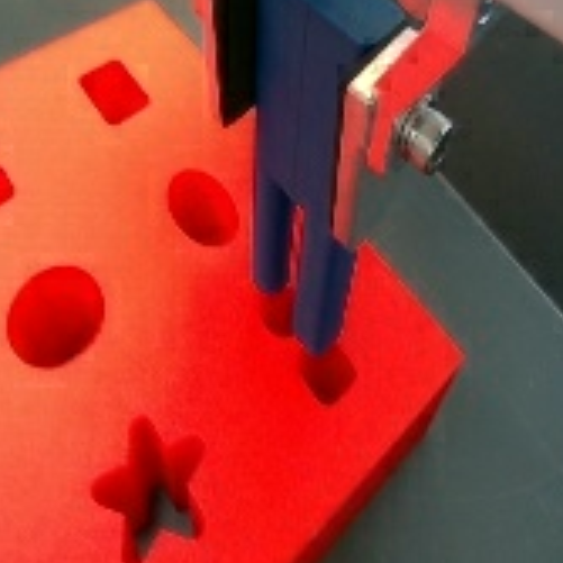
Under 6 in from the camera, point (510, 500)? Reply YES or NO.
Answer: NO
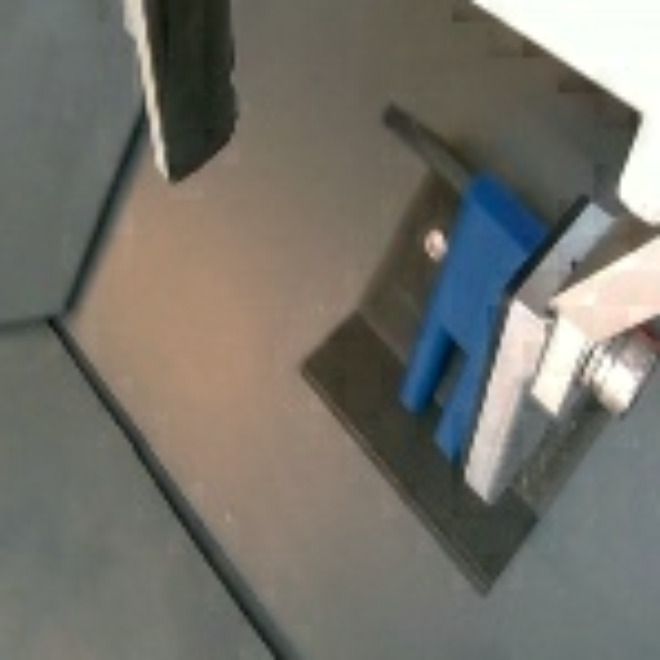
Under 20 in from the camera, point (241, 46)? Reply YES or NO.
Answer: YES
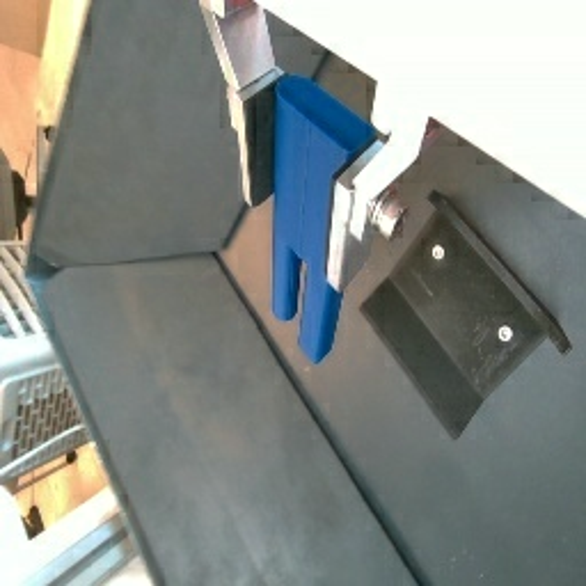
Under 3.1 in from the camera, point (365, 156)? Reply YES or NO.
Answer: NO
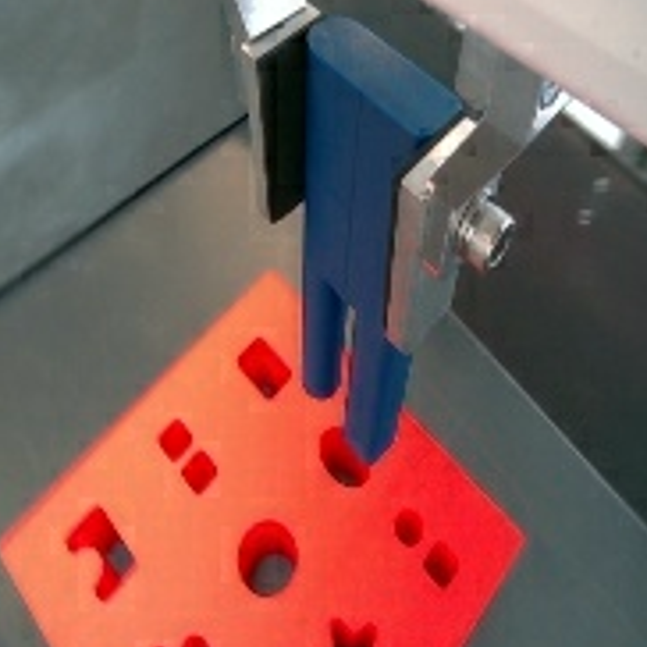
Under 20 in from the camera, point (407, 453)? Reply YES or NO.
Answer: YES
